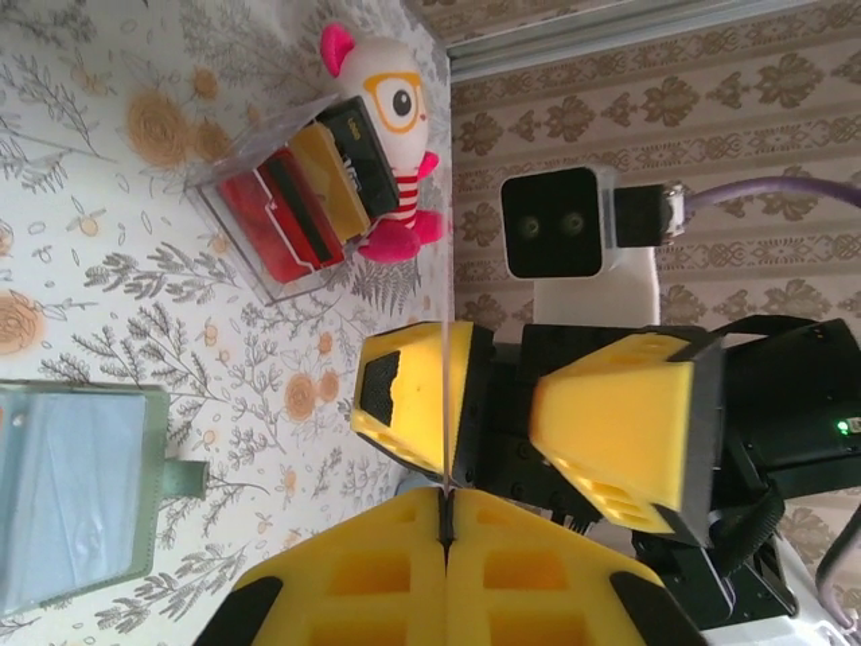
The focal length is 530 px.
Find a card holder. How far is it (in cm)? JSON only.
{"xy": [74, 498], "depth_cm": 25.7}
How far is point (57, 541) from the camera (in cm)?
25.0
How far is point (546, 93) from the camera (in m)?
0.772
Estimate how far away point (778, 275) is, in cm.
64.1
